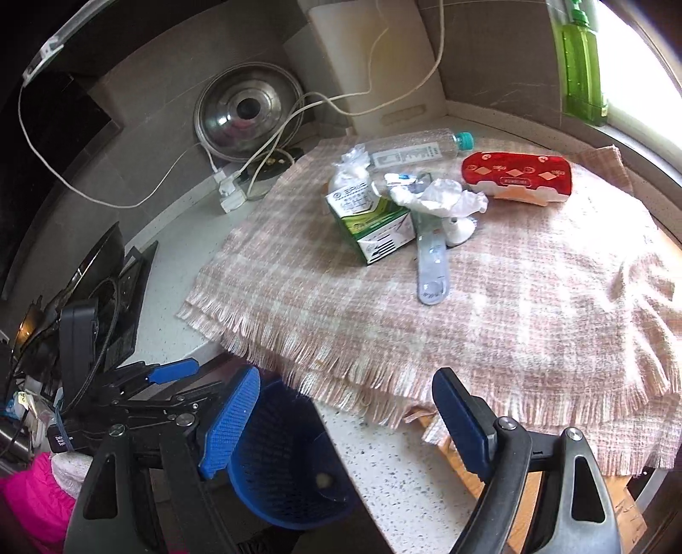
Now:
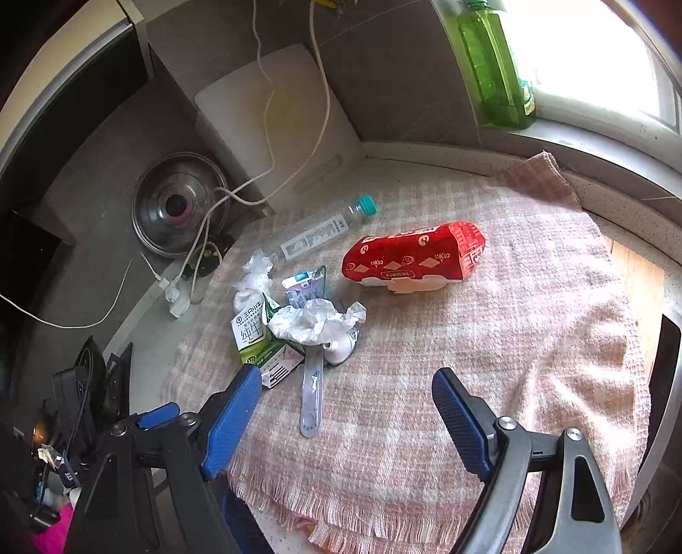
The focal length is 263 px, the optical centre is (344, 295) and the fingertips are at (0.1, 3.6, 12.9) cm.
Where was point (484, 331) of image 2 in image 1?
[581, 243]
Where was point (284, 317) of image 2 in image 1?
[405, 191]
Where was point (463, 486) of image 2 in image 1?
[595, 354]
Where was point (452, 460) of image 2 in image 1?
[584, 327]
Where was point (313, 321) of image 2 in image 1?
[439, 198]
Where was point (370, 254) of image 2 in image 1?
[493, 161]
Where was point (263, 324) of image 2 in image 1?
[373, 198]
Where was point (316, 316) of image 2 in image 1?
[442, 194]
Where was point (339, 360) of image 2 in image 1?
[458, 240]
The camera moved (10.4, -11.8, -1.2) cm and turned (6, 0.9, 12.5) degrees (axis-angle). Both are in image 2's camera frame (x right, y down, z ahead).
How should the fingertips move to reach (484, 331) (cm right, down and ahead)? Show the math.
Same point in image 1: (581, 243)
Lens distortion: too large to triangulate
Depth ≈ 20.9 cm
Right of the camera ≈ 12.4 cm
Down from the camera ≈ 3.2 cm
Offset = (right, down, depth) - fingertips = (12.4, 3.2, 20.9) - (0.1, 3.6, 12.9) = (12.3, -0.4, 8.0) cm
Between the fingers? no
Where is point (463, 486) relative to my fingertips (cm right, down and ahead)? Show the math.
Same point in image 1: (595, 354)
Lens distortion: too large to triangulate
Depth ≈ 13.4 cm
Right of the camera ≈ 8.4 cm
Down from the camera ≈ 13.4 cm
Offset = (right, down, depth) - fingertips = (8.4, 13.4, 13.4) - (0.1, 3.6, 12.9) = (8.3, 9.8, 0.5) cm
Between the fingers? no
